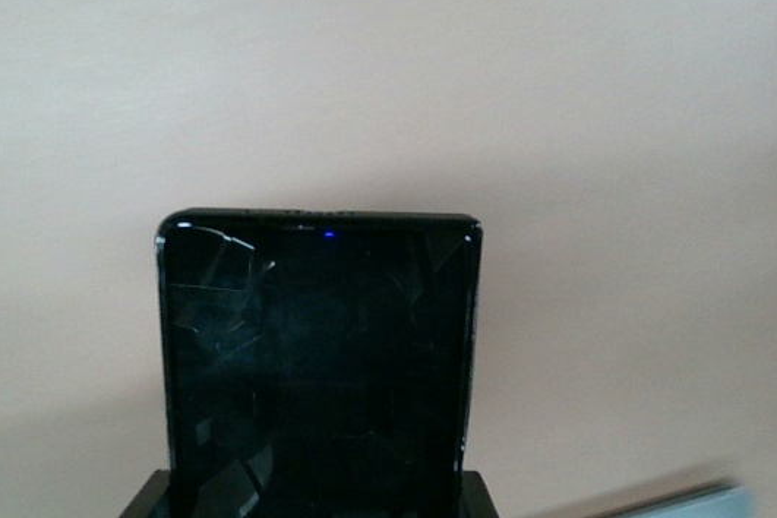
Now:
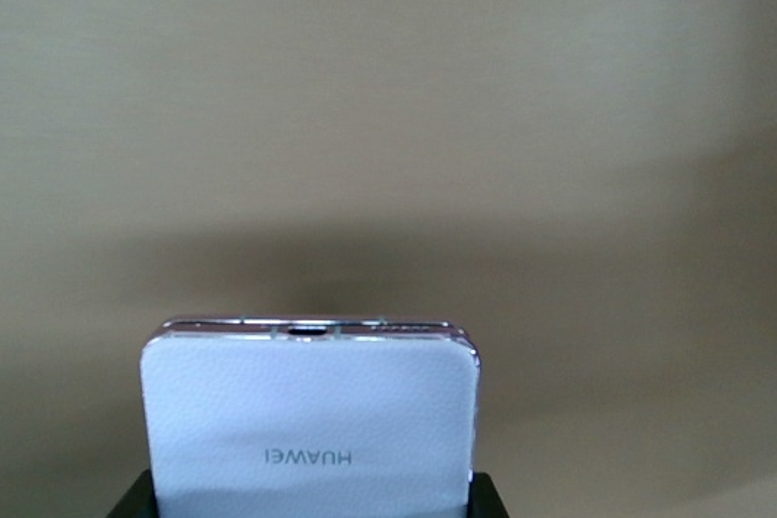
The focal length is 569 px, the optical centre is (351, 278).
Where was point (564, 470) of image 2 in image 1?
[735, 410]
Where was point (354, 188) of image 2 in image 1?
[553, 192]
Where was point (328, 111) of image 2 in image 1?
[531, 134]
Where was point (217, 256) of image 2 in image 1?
hidden
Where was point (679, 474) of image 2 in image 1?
out of view
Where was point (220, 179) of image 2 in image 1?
[450, 198]
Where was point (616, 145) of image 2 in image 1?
[774, 127]
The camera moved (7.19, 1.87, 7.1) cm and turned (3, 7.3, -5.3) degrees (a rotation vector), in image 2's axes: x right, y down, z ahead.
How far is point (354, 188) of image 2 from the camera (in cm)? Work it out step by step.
Same point in image 1: (553, 192)
Lens distortion: small
Without the rotation = (553, 192) rotated by (-3, -7.3, 5.3) degrees = (479, 240)
Shift in x = 479 − 354 = 125 px
Pixels from centre = 479 − 351 = 128 px
Depth = (focal length × move right − pixels from centre × move ahead) ÷ shift = (569 × 7.19 − 128 × 7.1) ÷ 125 = (4091.11 − 908.8) ÷ 125 = 3182.31 ÷ 125 = 25.5 cm
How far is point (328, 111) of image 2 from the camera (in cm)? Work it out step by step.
Same point in image 1: (531, 134)
Lens distortion: small
Without the rotation = (531, 134) rotated by (-3, -7.3, 5.3) degrees = (463, 183)
Shift in x = 463 − 328 = 135 px
Pixels from centre = 463 − 351 = 112 px
Depth = (focal length × move right − pixels from centre × move ahead) ÷ shift = (569 × 7.19 − 112 × 7.1) ÷ 135 = (4091.11 − 795.2) ÷ 135 = 3295.91 ÷ 135 = 24.4 cm
